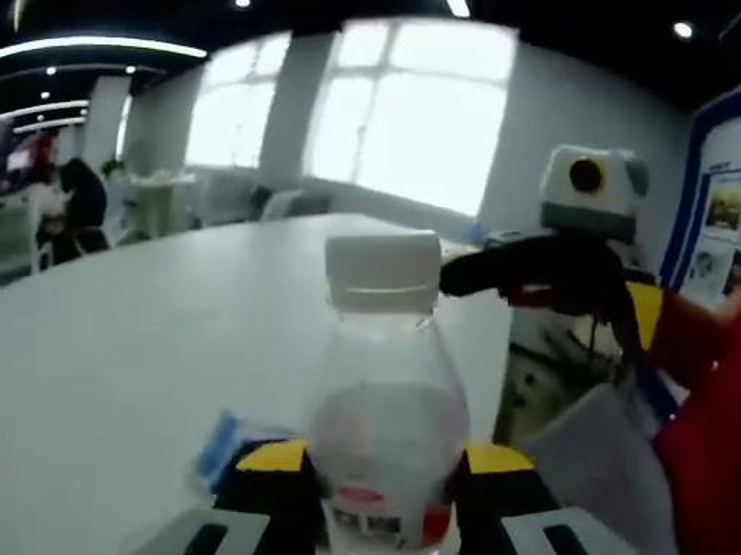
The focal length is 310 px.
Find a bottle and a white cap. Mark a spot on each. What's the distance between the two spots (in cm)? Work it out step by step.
Bottle: at (387, 433), depth ≈ 7.5 cm
White cap: at (387, 272), depth ≈ 7.2 cm
Offset in the image plane ≈ 4.1 cm
Depth offset = 7.5 − 7.2 = 0.3 cm
Total distance = √(offset in the image plane² + depth offset²) = √(4.1² + 0.3²) = 4.1 cm
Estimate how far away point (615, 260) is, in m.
0.150
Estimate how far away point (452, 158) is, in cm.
217.7
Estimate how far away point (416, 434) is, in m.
0.076
